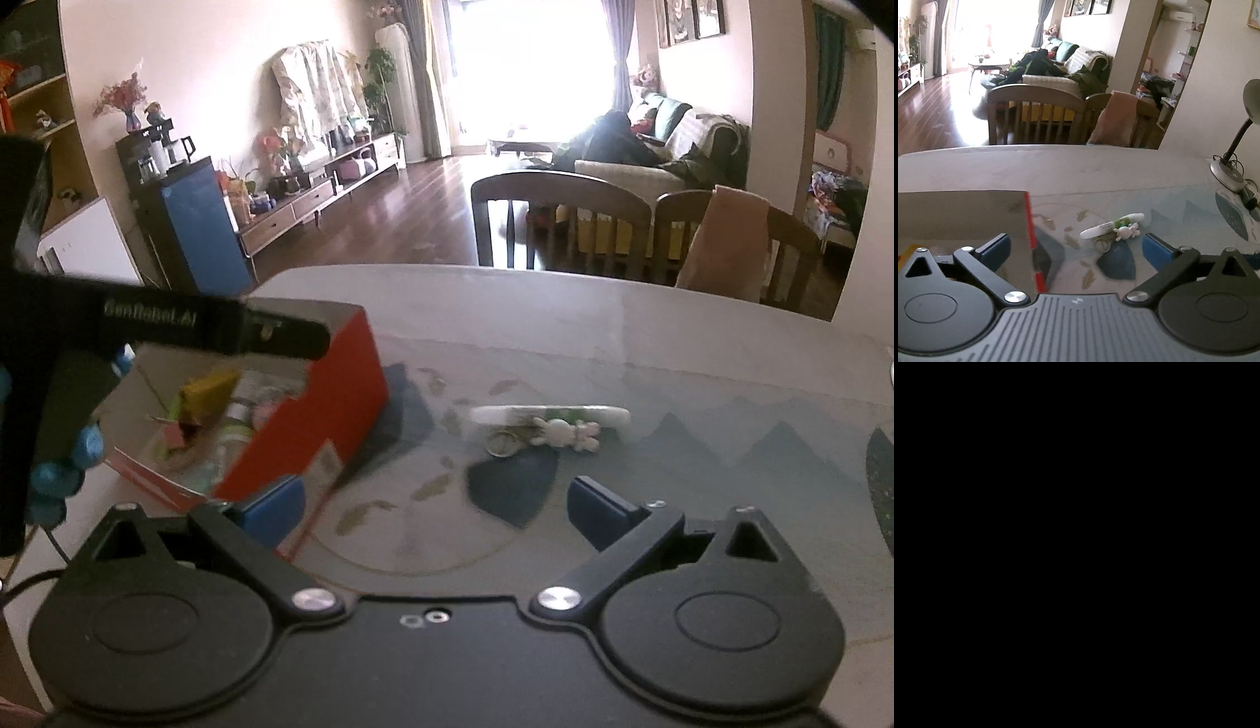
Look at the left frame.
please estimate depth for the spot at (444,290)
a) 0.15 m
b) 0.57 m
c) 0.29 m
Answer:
b
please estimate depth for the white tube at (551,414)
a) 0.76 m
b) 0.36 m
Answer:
b
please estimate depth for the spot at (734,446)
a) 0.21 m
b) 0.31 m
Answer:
b
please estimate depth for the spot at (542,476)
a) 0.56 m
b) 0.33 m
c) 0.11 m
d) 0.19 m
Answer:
b
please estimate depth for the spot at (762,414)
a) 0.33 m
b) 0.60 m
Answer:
a
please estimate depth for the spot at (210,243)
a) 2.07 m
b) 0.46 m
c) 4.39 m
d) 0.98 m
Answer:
a
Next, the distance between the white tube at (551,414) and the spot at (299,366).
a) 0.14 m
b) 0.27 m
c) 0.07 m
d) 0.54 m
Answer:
b
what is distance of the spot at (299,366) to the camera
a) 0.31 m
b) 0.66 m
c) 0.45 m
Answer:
c
